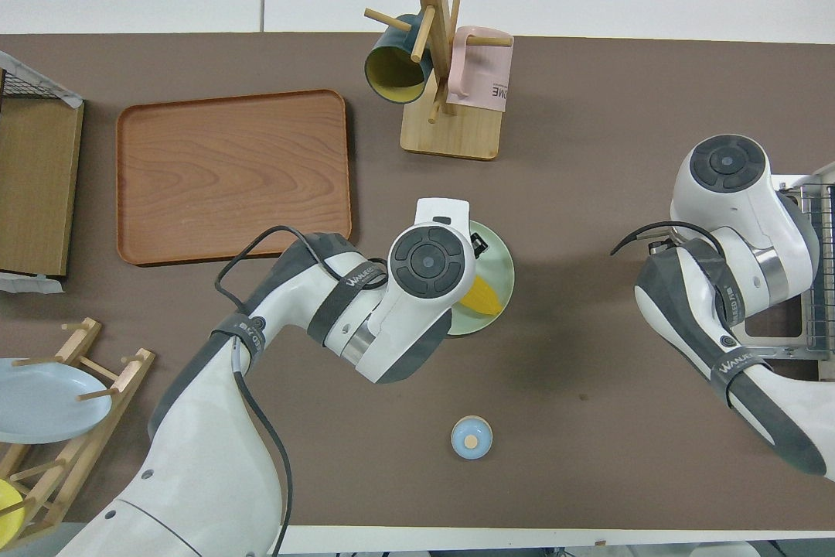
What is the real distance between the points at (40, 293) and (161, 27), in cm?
47.7
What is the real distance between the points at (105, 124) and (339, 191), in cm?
41.1
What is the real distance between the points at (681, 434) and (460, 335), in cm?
38.3
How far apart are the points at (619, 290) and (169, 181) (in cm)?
74.8
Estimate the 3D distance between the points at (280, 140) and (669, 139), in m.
0.639
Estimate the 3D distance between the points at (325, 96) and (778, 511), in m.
0.975
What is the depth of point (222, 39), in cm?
88.5
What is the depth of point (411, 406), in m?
0.838
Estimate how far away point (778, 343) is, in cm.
80.6
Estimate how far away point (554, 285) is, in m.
0.849
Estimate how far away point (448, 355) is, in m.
0.843
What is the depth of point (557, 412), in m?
0.838
